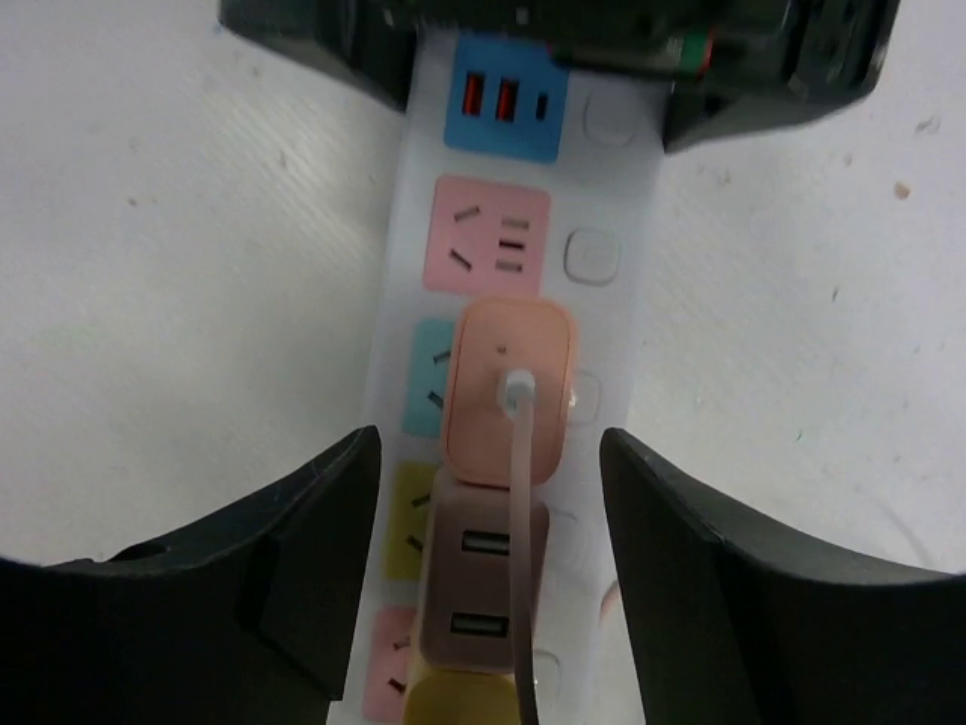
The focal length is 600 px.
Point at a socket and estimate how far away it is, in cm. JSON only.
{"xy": [488, 227], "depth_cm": 17.2}
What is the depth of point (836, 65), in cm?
10.6
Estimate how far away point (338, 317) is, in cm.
19.7
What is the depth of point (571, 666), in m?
0.18
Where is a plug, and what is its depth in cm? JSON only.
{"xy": [464, 626], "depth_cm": 12.6}
